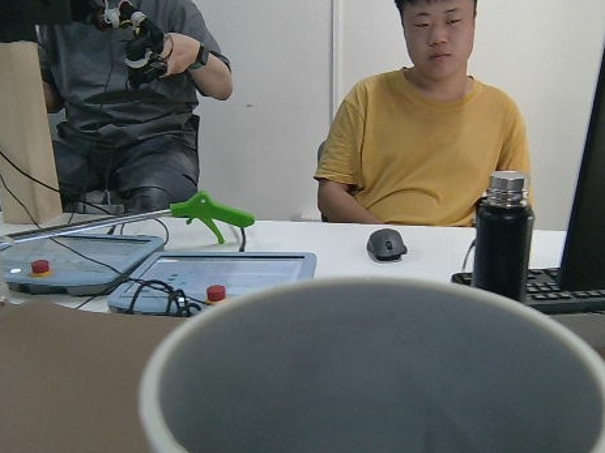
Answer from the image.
Input: delta depth the point at <319, 29> vs the point at <592, 415>?
Output: Around 2.30 meters
Input: how far away is the point at <363, 298> from the camera in this shot
Output: Around 0.14 meters
Input: Say how far the point at <319, 29> is from the point at <505, 46>.
Output: Around 0.71 meters
Input: Which of the point at <505, 46> and the point at <393, 216> is at the front, depth-wise?
Output: The point at <393, 216>
Input: depth from camera for the point at <400, 362>
Output: Around 0.14 meters
Input: In this photo, does the point at <293, 52> lie less than 4 meters from the point the shot was taken from?
Output: Yes
